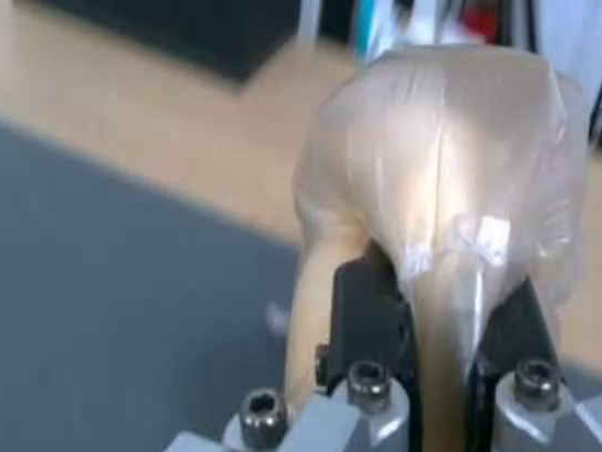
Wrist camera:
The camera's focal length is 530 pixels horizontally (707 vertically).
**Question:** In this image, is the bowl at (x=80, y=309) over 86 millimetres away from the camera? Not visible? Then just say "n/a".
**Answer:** n/a

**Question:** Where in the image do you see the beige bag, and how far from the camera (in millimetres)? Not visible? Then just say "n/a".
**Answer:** (x=443, y=167), 116 millimetres

